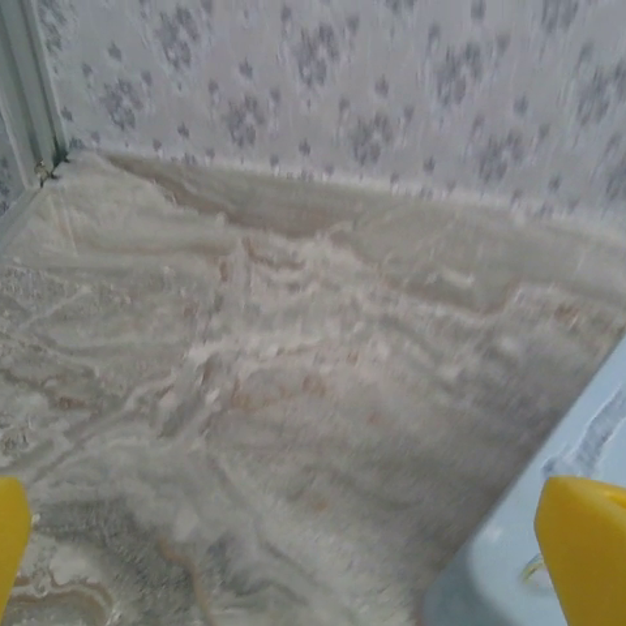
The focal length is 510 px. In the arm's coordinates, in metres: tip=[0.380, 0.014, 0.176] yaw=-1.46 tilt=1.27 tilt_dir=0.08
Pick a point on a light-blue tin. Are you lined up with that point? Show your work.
Light-blue tin: at (581, 444)
Going straight down, the gripper lands: below the picture
Error right in the picture ≈ 0.131 m
Error up in the picture ≈ 0.069 m
Picture right, in the arm's axes = (cos(yaw), sin(yaw)) = (cos(-1.46), sin(-1.46)) = (0.111, -0.994)
Picture up, in the arm's axes = (-sin(yaw), cos(yaw)) = (0.994, 0.111)
Move = error right · picture right + error up · picture up = 0.131 · (0.111, -0.994) + 0.069 · (0.994, 0.111) = (0.083, -0.123) m
Target = tip + move = (0.380, 0.014) + (0.083, -0.123) = (0.463, -0.109) m
Length of the move = √(0.083² + (-0.123)²) = 0.148 m
Lined up (within 0.02 m)? 0.148 ≥ 0.02, so no
